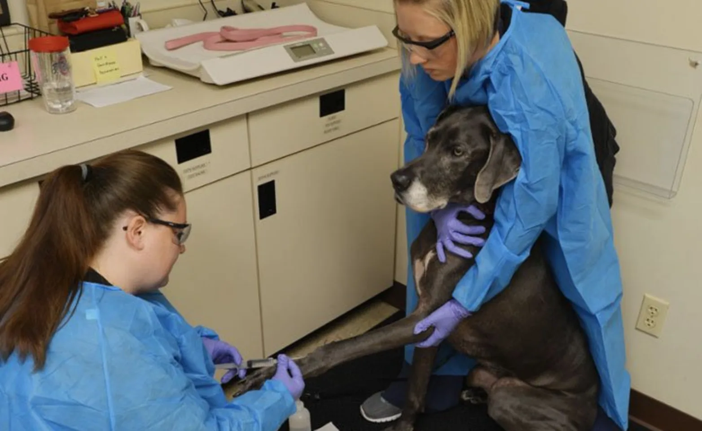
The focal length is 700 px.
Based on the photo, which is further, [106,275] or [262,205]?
[262,205]

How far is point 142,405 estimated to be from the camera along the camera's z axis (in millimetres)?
1080

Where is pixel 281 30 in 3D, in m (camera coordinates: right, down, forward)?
(-0.22, -0.58, 2.17)

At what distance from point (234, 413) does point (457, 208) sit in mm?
682

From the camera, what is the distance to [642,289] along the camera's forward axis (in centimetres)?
195

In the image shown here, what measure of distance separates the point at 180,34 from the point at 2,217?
0.88 meters

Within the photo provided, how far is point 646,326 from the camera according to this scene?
6.48ft

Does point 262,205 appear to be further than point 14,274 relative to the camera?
Yes

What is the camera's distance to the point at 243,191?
1.92 meters

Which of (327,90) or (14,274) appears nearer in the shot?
(14,274)

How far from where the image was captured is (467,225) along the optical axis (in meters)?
1.60

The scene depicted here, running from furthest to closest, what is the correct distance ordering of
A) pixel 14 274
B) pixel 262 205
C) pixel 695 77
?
1. pixel 262 205
2. pixel 695 77
3. pixel 14 274

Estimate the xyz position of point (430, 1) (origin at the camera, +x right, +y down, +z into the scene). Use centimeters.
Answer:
(15, -41, 135)

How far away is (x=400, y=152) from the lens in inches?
91.7

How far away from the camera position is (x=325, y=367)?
155cm

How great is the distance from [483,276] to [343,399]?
84cm

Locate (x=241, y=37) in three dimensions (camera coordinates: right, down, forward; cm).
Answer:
(-33, -53, 209)

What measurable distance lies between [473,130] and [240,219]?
0.76 m

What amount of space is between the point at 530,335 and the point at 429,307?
28 cm

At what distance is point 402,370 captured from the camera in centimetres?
219

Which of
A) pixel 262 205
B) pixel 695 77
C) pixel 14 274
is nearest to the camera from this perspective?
pixel 14 274

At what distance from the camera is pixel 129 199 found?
1.16 meters

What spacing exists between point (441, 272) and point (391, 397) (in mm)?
674
